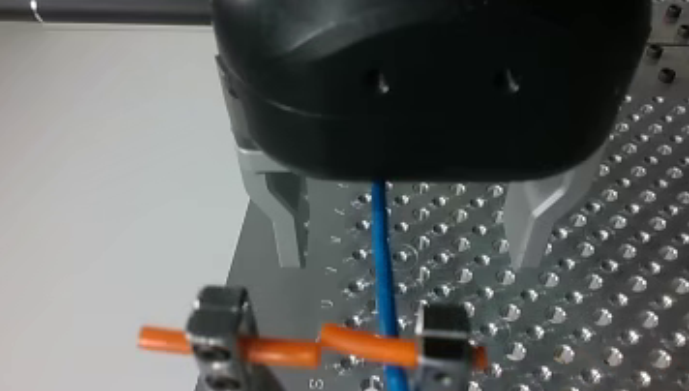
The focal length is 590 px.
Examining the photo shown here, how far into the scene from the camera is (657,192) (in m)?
0.312

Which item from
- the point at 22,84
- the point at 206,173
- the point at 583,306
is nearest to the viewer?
the point at 583,306

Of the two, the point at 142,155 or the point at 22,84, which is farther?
the point at 22,84

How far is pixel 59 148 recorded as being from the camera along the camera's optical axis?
14.83 inches

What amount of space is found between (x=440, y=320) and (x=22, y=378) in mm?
253

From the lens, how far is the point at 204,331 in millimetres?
64

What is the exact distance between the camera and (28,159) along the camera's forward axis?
0.370 metres

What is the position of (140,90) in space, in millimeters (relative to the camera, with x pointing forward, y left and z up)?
(424, 143, 74)

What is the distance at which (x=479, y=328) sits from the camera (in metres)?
0.255

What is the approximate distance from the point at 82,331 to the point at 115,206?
0.084 meters

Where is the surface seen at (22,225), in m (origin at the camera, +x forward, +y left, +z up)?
(0.326, 0.174, -0.017)

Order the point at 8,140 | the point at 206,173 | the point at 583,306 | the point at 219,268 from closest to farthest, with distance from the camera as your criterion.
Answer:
the point at 583,306 → the point at 219,268 → the point at 206,173 → the point at 8,140

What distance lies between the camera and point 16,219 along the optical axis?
12.98 inches

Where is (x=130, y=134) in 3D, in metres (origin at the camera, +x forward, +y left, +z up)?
(0.386, 0.137, 0.039)

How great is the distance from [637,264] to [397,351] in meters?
0.249

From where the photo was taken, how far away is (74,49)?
0.477 m

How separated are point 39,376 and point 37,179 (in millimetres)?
141

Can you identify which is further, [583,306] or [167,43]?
[167,43]

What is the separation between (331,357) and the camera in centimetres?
24.8

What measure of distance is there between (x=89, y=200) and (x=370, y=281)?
0.565 feet

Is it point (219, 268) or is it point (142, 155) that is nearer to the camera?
point (219, 268)

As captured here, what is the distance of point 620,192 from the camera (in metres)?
0.313

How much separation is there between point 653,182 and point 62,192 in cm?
33.2
